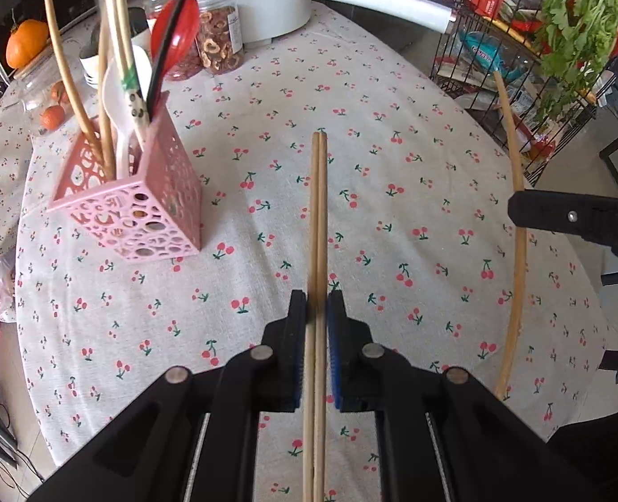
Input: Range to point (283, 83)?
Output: around 0.277 m
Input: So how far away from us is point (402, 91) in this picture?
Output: around 0.278 m
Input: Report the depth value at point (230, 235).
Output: around 0.206 m
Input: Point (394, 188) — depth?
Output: around 0.225 m
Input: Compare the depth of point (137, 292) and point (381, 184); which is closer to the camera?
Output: point (137, 292)
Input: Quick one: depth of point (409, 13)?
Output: around 0.225 m
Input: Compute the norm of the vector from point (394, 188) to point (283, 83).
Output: around 0.183 m
